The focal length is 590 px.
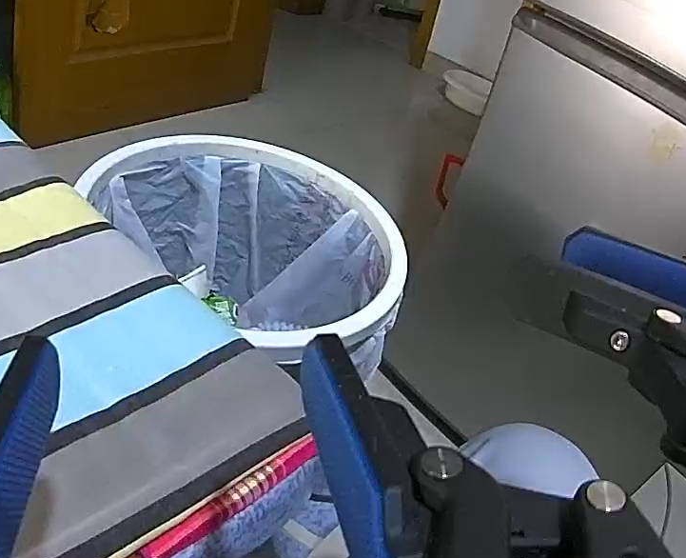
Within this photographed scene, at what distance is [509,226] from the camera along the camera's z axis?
2.469 ft

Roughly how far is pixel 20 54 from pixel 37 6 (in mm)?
113

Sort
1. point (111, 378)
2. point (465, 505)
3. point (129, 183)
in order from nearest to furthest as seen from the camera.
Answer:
point (465, 505) → point (111, 378) → point (129, 183)

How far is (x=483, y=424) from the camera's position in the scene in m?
0.896

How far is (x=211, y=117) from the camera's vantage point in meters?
1.567

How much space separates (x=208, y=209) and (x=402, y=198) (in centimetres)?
108.4

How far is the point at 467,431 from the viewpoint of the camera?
36.22 inches

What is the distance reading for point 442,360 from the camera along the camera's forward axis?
2.970 ft

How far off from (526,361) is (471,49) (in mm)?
1971

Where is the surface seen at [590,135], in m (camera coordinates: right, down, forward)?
(0.302, -0.153, 0.639)

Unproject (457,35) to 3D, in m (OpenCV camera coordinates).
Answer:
(0.556, -1.040, 2.427)

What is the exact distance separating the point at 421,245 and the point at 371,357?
3.366ft

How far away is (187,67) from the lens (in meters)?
1.443

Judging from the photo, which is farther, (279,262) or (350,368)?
(279,262)

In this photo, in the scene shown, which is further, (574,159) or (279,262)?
(574,159)

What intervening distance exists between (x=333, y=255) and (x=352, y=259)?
0.021 metres

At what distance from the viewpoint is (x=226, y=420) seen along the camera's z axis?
222 mm

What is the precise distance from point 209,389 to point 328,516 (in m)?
0.085

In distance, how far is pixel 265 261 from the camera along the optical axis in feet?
1.782

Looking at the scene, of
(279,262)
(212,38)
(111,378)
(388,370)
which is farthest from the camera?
(212,38)

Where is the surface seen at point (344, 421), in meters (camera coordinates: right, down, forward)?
(0.001, 0.024, 0.098)

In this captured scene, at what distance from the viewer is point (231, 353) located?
0.251 metres
